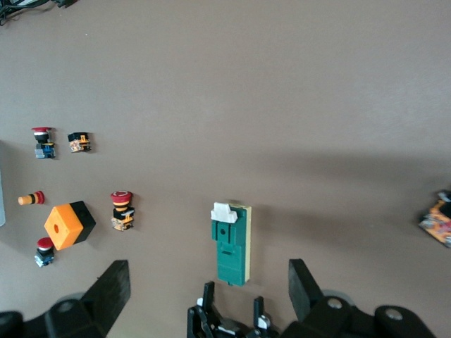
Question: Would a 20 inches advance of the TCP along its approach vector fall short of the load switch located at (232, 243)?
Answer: No

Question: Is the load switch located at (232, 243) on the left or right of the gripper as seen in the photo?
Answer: Right

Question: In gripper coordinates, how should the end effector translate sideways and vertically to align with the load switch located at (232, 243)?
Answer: 0.8 inches right / 2.7 inches down

